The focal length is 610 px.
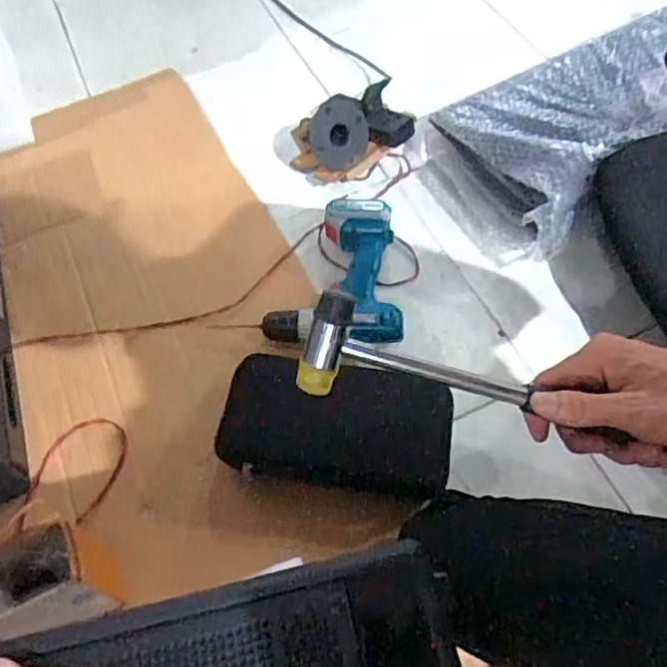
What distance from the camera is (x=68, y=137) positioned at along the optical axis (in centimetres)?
98.4

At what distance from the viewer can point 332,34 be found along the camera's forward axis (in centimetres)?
114.2

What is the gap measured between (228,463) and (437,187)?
20.26 inches

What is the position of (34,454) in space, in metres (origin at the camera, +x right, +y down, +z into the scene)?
(-0.364, 0.145, 0.752)

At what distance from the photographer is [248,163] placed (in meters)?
1.358

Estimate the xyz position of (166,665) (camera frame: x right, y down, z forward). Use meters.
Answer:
(-0.100, 0.196, 0.377)

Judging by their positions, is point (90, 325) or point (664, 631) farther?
point (90, 325)

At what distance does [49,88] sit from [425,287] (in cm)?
81.5

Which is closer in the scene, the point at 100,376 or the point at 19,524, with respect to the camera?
the point at 19,524

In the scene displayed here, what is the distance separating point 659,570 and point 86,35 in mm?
1332

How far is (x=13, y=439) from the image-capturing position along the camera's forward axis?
0.746 m

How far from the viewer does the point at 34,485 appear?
73.9 centimetres

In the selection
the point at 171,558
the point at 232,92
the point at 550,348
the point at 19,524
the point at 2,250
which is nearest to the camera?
the point at 19,524

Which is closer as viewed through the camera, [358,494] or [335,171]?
[358,494]

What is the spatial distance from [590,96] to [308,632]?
2.799ft

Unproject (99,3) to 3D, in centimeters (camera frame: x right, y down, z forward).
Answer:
(-50.1, -70.6, 125.7)

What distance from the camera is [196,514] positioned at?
722mm

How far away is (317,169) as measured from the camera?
0.938 metres

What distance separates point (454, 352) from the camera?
0.815 meters

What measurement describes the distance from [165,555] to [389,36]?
3.386ft

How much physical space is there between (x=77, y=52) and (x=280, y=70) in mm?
422

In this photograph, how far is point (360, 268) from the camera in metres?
0.810

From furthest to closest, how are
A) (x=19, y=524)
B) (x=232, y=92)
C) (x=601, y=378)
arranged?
(x=232, y=92) → (x=19, y=524) → (x=601, y=378)
